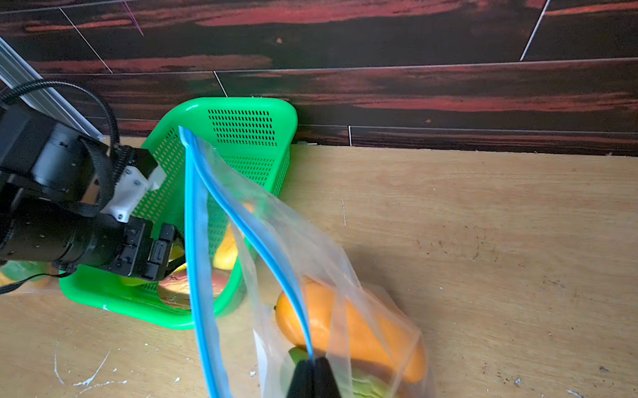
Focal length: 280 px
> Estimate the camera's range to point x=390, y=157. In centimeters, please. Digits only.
51.7
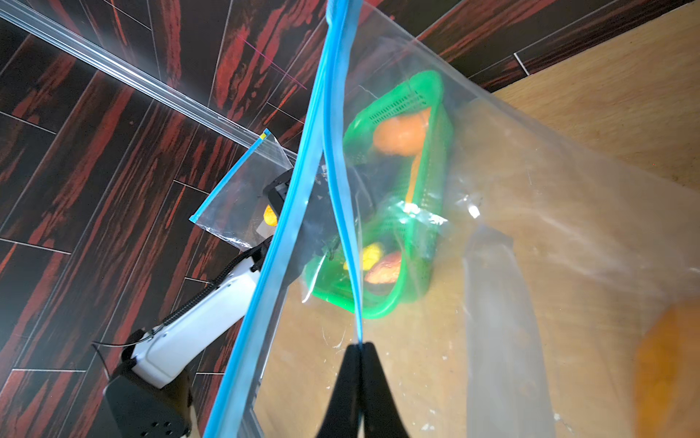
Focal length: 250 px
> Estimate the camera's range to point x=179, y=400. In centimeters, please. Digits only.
31.9
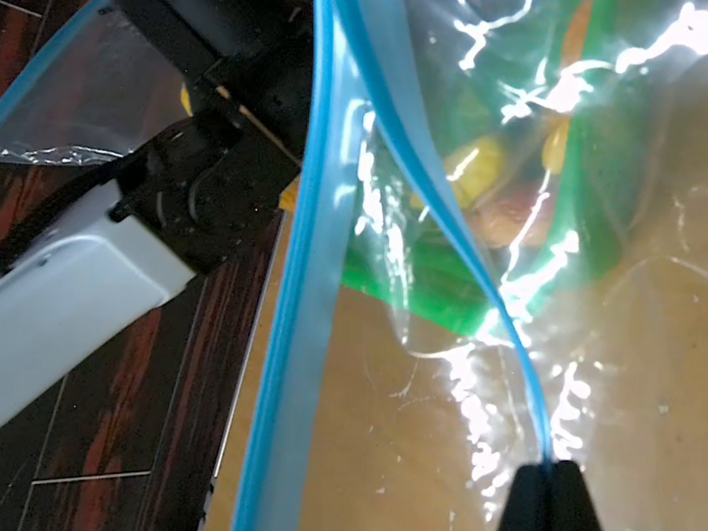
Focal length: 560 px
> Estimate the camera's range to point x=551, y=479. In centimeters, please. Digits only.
8.9
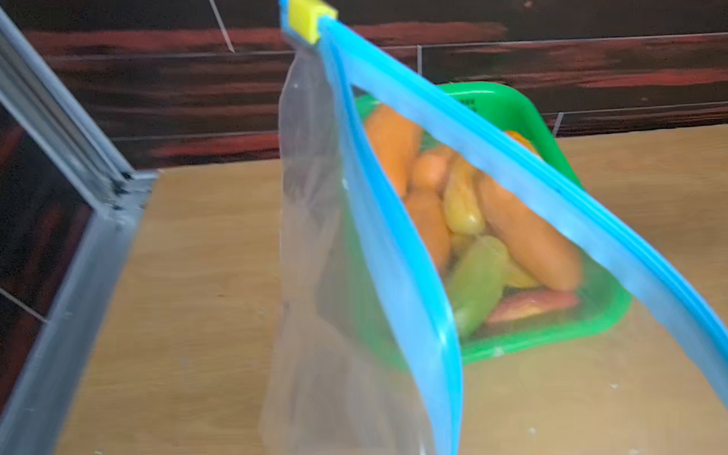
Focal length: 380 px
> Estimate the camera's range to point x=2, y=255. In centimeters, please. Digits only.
52.0
